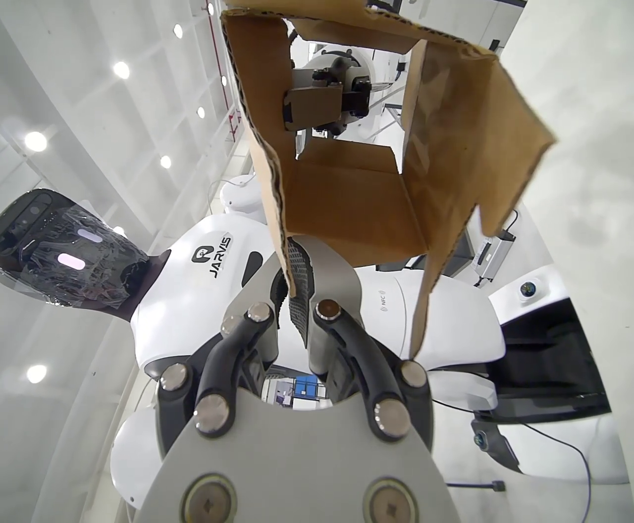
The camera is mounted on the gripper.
**Question:** Give me the direct distance from pixel (78, 338) to pixel (182, 383).
(A) 531 cm (B) 1217 cm (C) 804 cm (D) 350 cm
**Answer:** (A) 531 cm

**Question:** Give me the direct distance from pixel (222, 175) to pixel (198, 77).
(A) 211 cm (B) 322 cm (C) 491 cm
**Answer:** (A) 211 cm

**Question:** Give me the direct distance from pixel (157, 369) to pixel (344, 313).
(A) 24 cm (B) 76 cm (C) 52 cm (D) 36 cm
**Answer:** (D) 36 cm

**Question:** I want the depth gap: how far behind pixel (182, 383) is pixel (177, 293)?
(A) 57 cm (B) 27 cm
**Answer:** (B) 27 cm

**Question:** Pixel (157, 369) and pixel (222, 175): which of them is farther from the lens?
(A) pixel (157, 369) (B) pixel (222, 175)
**Answer:** (B) pixel (222, 175)

